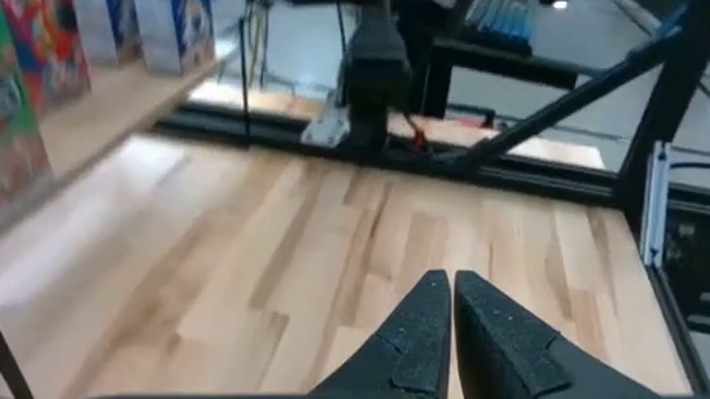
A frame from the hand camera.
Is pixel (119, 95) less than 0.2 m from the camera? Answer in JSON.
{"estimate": false}
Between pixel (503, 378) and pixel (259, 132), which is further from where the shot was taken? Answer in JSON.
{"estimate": "pixel (259, 132)"}
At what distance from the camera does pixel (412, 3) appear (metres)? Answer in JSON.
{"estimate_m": 0.990}
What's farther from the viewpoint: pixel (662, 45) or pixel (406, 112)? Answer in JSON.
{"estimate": "pixel (406, 112)"}
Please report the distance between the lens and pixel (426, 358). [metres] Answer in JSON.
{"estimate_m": 0.066}
